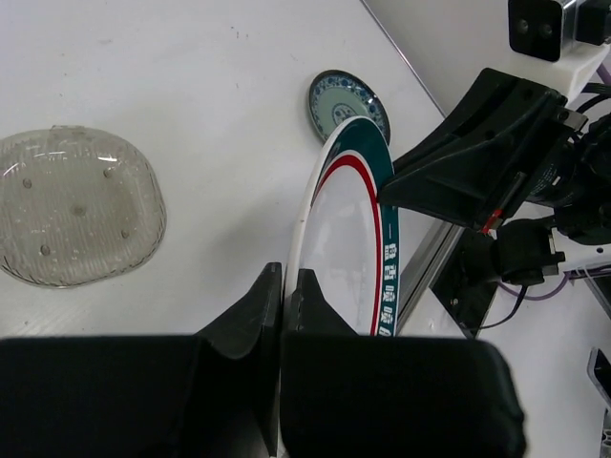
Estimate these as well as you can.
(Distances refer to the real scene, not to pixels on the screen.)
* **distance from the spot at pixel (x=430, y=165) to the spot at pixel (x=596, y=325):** 0.840 metres
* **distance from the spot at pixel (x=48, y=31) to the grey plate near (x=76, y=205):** 0.183 metres
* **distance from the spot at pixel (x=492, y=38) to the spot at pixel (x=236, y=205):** 0.557 metres
